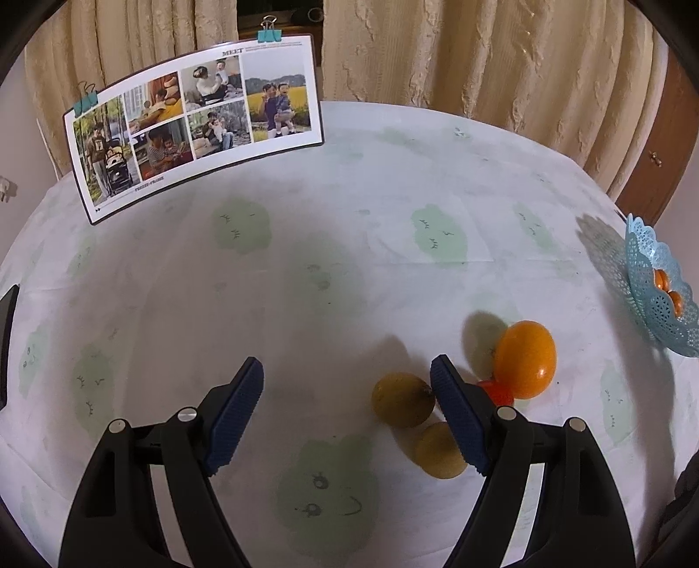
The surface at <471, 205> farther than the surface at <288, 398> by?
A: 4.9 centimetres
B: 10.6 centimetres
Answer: B
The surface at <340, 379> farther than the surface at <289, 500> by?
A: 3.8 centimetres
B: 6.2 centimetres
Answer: A
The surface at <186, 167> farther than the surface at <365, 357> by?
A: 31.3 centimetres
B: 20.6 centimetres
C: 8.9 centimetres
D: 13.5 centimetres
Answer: C
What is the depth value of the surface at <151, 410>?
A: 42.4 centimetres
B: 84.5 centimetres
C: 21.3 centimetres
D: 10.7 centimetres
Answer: D
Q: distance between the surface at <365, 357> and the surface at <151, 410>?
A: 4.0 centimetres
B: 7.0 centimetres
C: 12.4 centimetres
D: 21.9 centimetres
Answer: C
